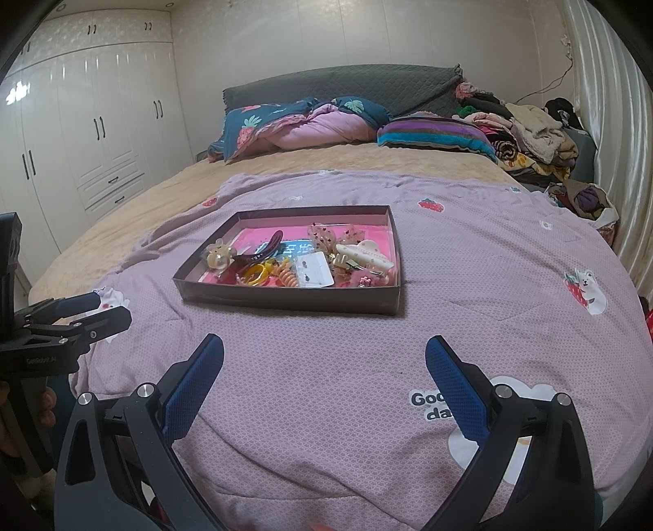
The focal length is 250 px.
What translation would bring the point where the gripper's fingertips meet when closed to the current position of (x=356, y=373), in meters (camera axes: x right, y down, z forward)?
(0.028, 0.062, 0.090)

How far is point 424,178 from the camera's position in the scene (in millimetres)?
642

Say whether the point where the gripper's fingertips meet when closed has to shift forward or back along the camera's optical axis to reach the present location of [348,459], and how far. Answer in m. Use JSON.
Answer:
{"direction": "forward", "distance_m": 0.022}

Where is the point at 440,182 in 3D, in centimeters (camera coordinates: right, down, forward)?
(31.9, -23.7, 61.0)

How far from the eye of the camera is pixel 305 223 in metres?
0.472

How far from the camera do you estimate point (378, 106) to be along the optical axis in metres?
1.197

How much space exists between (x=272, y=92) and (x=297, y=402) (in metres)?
2.393

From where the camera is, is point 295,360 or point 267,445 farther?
point 295,360

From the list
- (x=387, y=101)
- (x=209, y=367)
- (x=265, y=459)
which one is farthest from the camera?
(x=387, y=101)

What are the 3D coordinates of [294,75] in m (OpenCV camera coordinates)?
(-0.273, -1.726, 1.751)

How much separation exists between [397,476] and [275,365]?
155 millimetres

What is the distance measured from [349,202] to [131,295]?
1.561 ft

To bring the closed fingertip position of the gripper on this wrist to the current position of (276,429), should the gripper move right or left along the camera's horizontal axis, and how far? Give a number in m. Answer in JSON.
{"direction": "left", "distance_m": 0.041}

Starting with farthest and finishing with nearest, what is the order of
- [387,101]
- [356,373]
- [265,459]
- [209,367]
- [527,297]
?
[387,101], [527,297], [356,373], [265,459], [209,367]

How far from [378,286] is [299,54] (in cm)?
248.5

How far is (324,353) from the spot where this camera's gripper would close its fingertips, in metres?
0.122

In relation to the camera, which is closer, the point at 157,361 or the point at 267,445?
the point at 267,445

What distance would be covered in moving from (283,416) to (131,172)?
2634 mm

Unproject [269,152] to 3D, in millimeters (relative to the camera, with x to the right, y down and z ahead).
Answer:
(-330, -695, 1369)

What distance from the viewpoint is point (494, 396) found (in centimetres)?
5.9

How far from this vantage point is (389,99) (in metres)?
1.644

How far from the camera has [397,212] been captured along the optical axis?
0.472 metres

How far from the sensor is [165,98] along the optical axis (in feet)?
6.210

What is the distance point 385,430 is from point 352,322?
0.123 meters

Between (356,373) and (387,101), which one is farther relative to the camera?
(387,101)

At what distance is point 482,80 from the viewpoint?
4.384ft

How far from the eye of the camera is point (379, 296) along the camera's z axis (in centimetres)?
25.9
